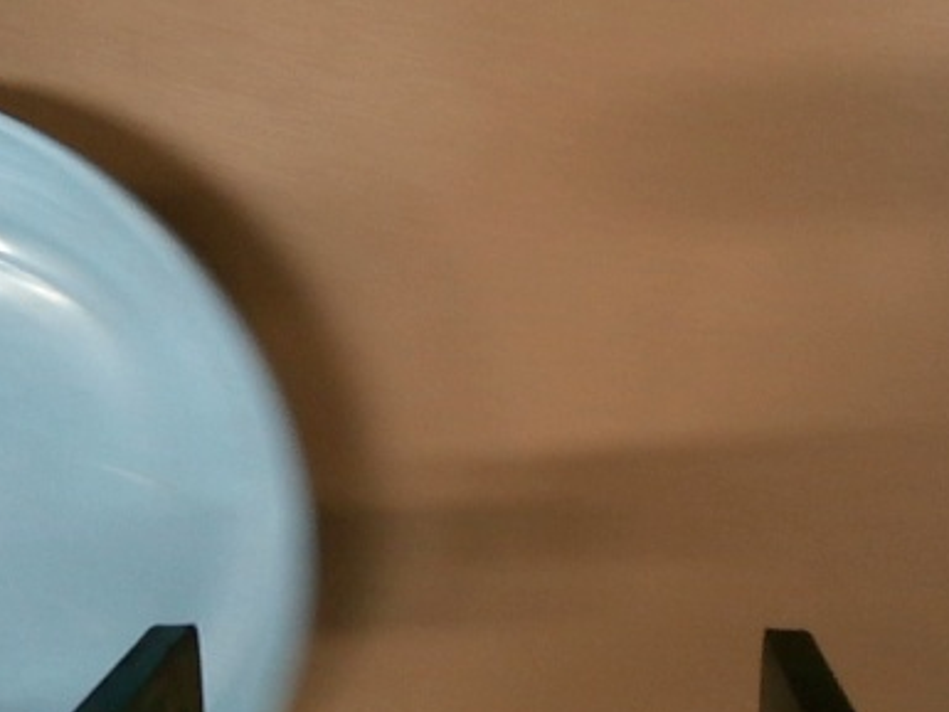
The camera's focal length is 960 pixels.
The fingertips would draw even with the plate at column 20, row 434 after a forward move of 71 mm.
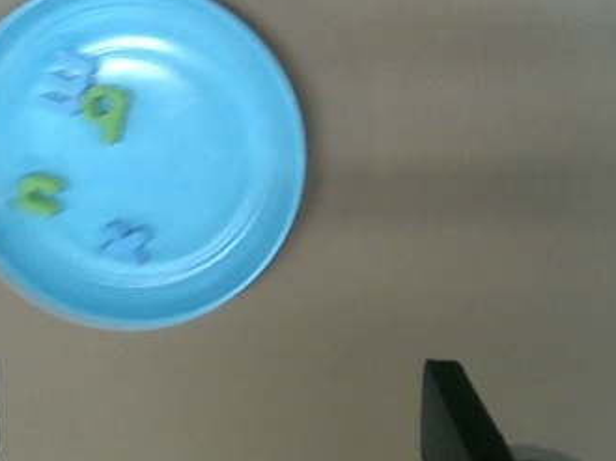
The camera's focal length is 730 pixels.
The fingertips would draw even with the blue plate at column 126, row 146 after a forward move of 263 mm.
